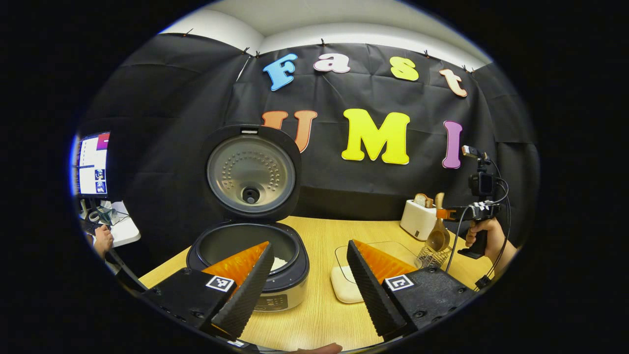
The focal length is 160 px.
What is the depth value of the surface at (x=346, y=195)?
74.6 centimeters.
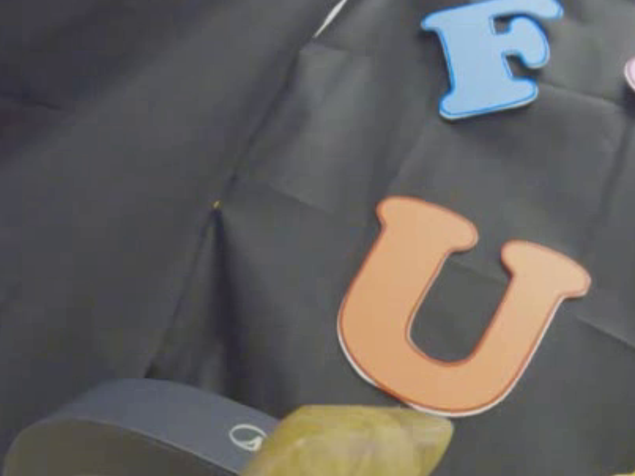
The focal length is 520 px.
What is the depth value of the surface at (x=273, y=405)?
79.2 centimeters.
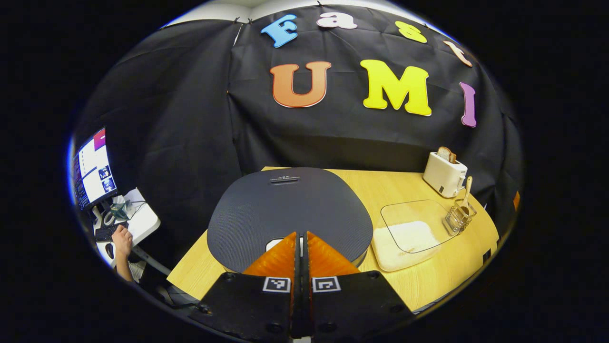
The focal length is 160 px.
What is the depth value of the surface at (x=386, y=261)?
22.7 centimeters.
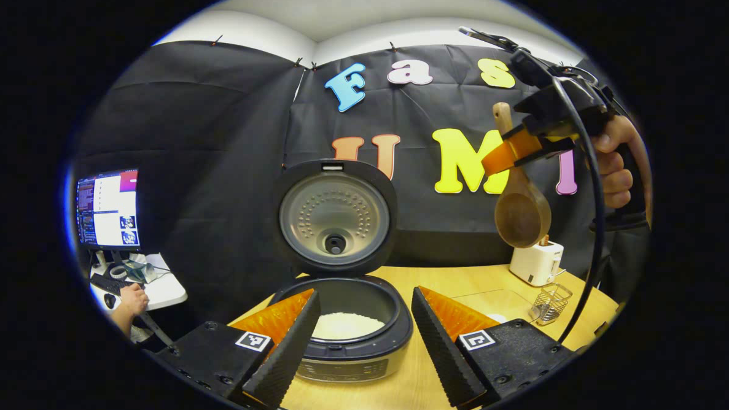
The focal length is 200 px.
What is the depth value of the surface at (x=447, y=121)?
67.3 centimeters.
